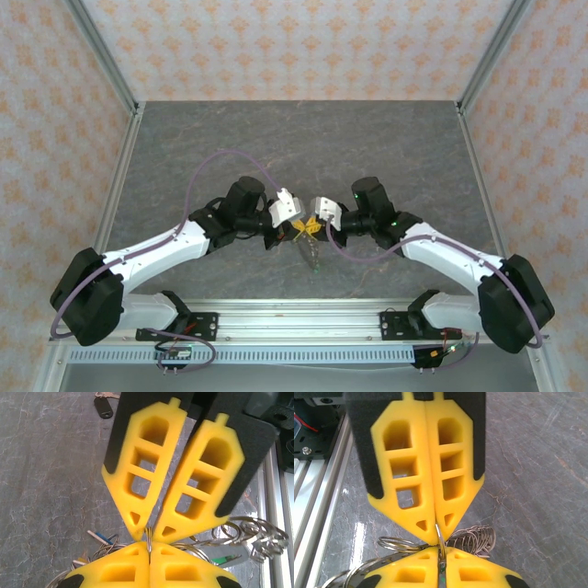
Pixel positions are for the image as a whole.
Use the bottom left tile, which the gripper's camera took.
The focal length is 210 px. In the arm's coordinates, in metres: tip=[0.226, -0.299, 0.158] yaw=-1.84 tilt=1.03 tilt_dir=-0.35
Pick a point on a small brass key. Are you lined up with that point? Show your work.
Small brass key: at (105, 393)
Spot straight below the gripper: (134, 585)
Gap right in the image ≈ -0.057 m
Gap up in the image ≈ 0.286 m
Image right, in the arm's axes = (cos(yaw), sin(yaw)) = (cos(-1.84), sin(-1.84)) = (-0.266, -0.964)
Image up, in the arm's axes = (-sin(yaw), cos(yaw)) = (0.964, -0.266)
Move = gap right · image right + gap up · image up = -0.057 · (-0.266, -0.964) + 0.286 · (0.964, -0.266) = (0.291, -0.021) m
Target = tip + move = (0.226, -0.299) + (0.291, -0.021) = (0.517, -0.320) m
Length of the move = √(0.291² + (-0.021)²) = 0.292 m
Lined up (within 0.02 m)? 0.292 ≥ 0.02, so no
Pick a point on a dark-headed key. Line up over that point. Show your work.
Dark-headed key: at (103, 408)
Spot straight below the gripper: (134, 585)
Gap right in the image ≈ -0.055 m
Gap up in the image ≈ 0.249 m
Image right, in the arm's axes = (cos(yaw), sin(yaw)) = (cos(-1.84), sin(-1.84)) = (-0.266, -0.964)
Image up, in the arm's axes = (-sin(yaw), cos(yaw)) = (0.964, -0.266)
Move = gap right · image right + gap up · image up = -0.055 · (-0.266, -0.964) + 0.249 · (0.964, -0.266) = (0.255, -0.013) m
Target = tip + move = (0.226, -0.299) + (0.255, -0.013) = (0.481, -0.312) m
Length of the move = √(0.255² + (-0.013)²) = 0.255 m
Lined up already (within 0.02 m)? 0.255 ≥ 0.02, so no
